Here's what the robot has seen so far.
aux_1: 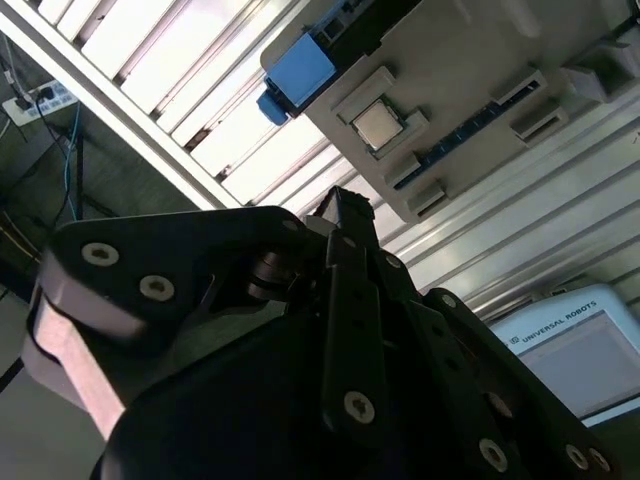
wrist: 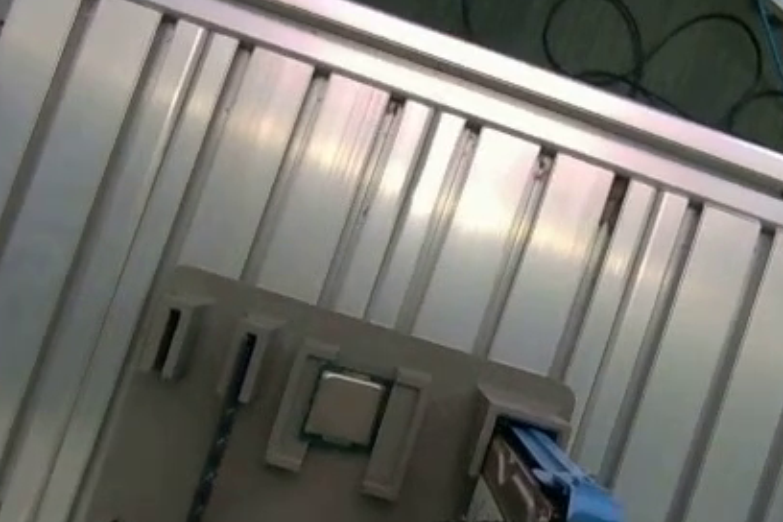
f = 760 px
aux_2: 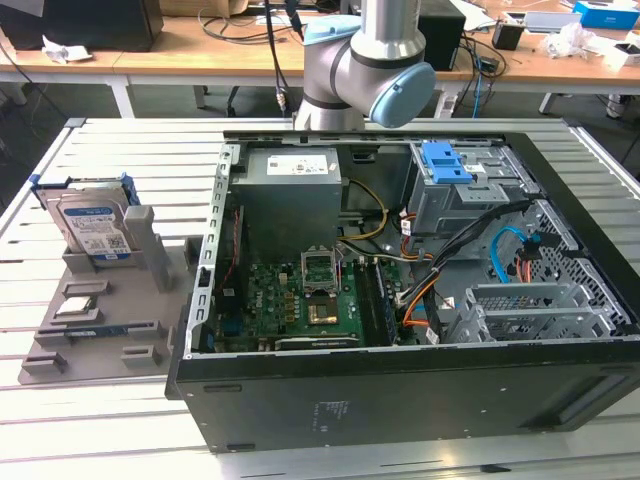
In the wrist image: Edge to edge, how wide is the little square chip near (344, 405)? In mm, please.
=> 31 millimetres
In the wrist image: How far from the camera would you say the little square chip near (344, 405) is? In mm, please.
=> 357 millimetres
